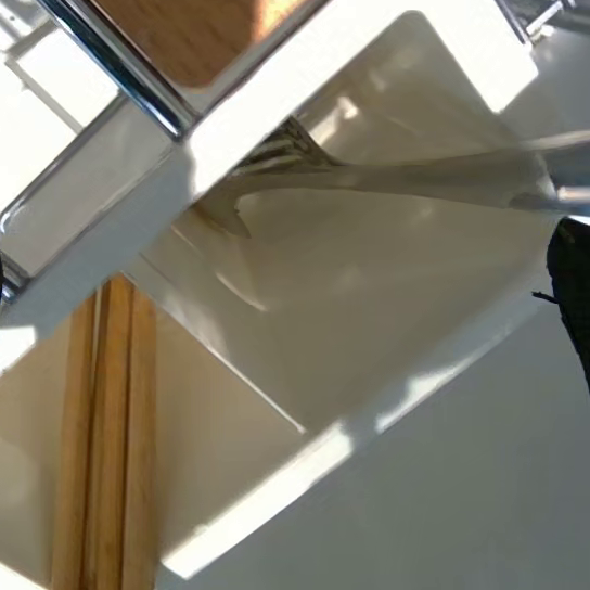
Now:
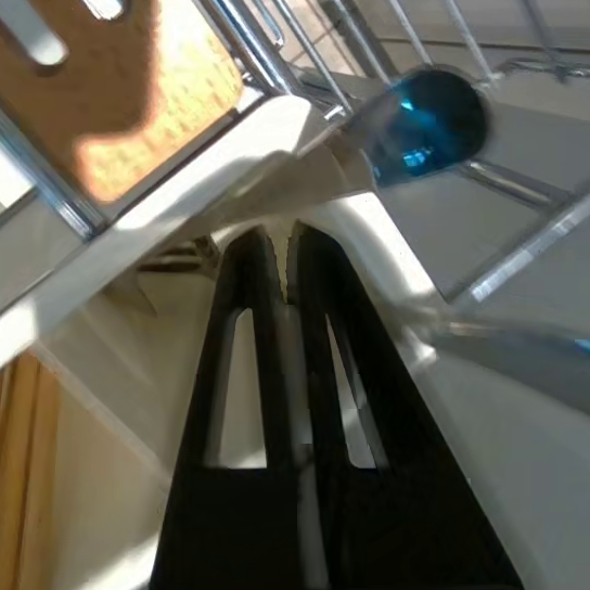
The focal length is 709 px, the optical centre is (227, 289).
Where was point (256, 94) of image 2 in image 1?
out of view
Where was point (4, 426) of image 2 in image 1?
[99, 362]
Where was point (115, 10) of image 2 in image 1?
out of view
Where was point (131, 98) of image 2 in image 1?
out of view
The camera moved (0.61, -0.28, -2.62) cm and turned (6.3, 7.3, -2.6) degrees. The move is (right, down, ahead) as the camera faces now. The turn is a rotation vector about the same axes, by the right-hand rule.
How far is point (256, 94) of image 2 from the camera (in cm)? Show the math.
In image 1: out of view, so can't triangulate
Estimated depth ≈ 15.2 cm
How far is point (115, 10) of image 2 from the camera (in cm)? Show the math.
In image 1: out of view, so can't triangulate
Estimated depth ≈ 14.2 cm
